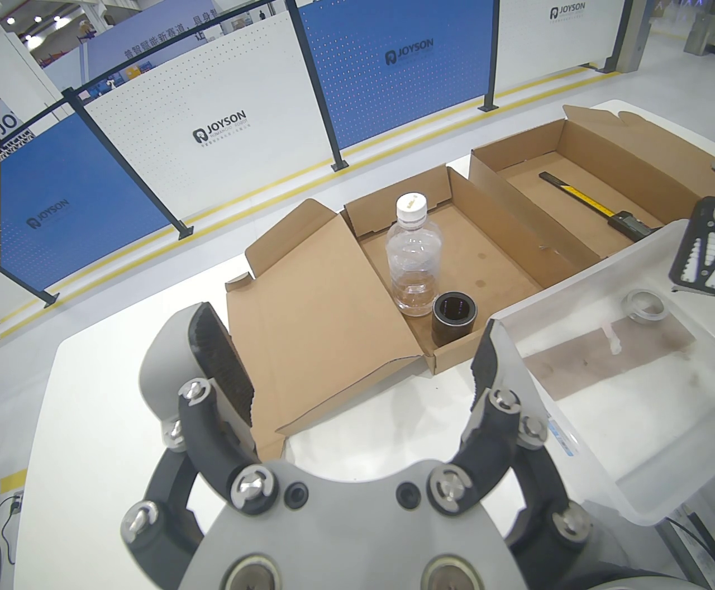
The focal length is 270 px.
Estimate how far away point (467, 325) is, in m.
0.303
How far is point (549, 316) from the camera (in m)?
0.316
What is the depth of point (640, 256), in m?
0.297
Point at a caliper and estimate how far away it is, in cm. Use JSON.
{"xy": [599, 204], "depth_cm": 42.8}
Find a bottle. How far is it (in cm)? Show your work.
Position in the image: (413, 267)
Edges: (385, 251), (441, 257)
Span in the image = sqrt((441 - 385)^2 + (257 - 251)^2) = 56 px
Actual span ≈ 6.5 cm
Distance = focal length * actual span / span in the image = 270 * 6.5 / 56 = 31.3 cm
